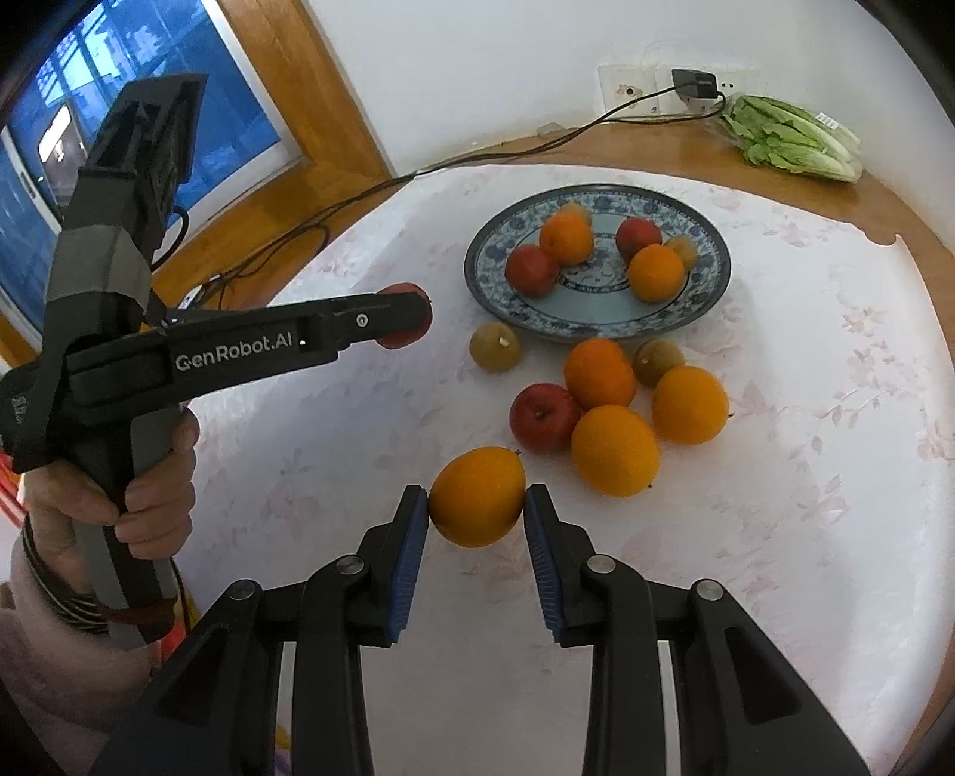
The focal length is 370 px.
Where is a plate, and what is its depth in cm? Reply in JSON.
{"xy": [591, 300], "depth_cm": 20.5}
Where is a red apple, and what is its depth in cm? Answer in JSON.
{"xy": [545, 413], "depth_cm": 15.0}
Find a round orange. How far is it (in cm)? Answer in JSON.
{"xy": [598, 370], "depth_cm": 15.0}
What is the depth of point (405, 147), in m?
0.424
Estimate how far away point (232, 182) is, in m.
0.471
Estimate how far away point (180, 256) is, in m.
0.479
